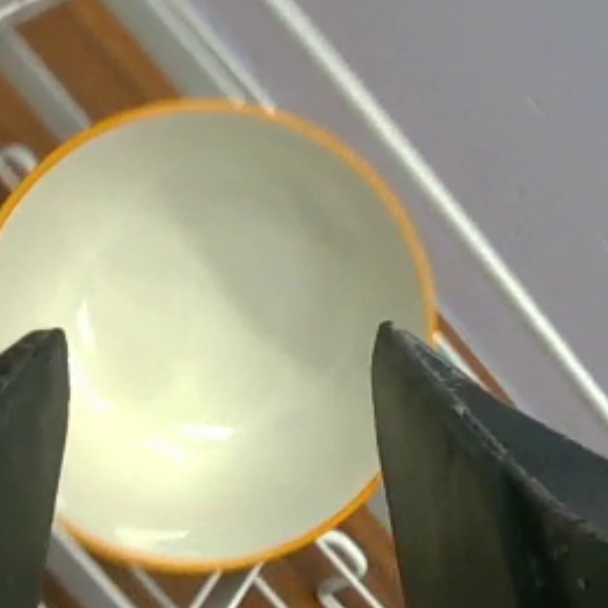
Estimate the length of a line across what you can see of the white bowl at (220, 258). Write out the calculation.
Real span ~ 11.0 cm
Edge pixels: (85, 133), (332, 525)
Apparent span = sqrt((332 - 85)**2 + (525 - 133)**2) = 463 px
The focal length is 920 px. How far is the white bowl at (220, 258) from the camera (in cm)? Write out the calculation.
Distance from the camera = focal length * real span / apparent span = 920 * 11.0 / 463 = 21.9 cm
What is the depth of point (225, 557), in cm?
21.4
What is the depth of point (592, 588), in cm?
6.1
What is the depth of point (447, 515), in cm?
10.0
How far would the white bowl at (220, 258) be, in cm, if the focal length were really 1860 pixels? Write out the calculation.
Distance from the camera = focal length * real span / apparent span = 1860 * 11.0 / 463 = 44.2 cm
